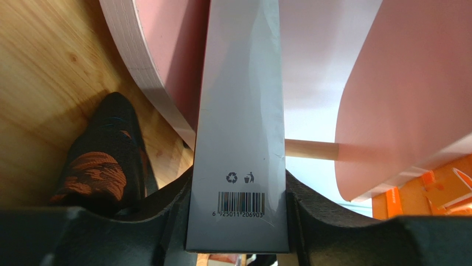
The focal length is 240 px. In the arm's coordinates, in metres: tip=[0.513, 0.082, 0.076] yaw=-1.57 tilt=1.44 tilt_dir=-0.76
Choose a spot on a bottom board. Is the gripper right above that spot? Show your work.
Bottom board: pixel (166, 61)
Spot straight below the gripper: (147, 161)
Offset right in the image ≈ -0.029 m (measured in the arm's xy plane; from this camera angle, the point appears right of the landing spot)
Offset up in the image ≈ 0.059 m
Image right, in the arm's axes = (cos(yaw), sin(yaw)) = (cos(-1.57), sin(-1.57)) = (0.001, -1.000)
Image up, in the arm's axes = (-sin(yaw), cos(yaw)) = (1.000, 0.001)
Move = offset right × image right + offset up × image up = -0.029 × (0.001, -1.000) + 0.059 × (1.000, 0.001) = (0.059, 0.029) m
Goal = tip + move = (0.513, 0.082) + (0.059, 0.029) = (0.572, 0.111) m
Length of the move = √(0.059² + 0.029²) = 0.066 m
Lined up (within 0.02 m)? 0.066 ≥ 0.02, so no
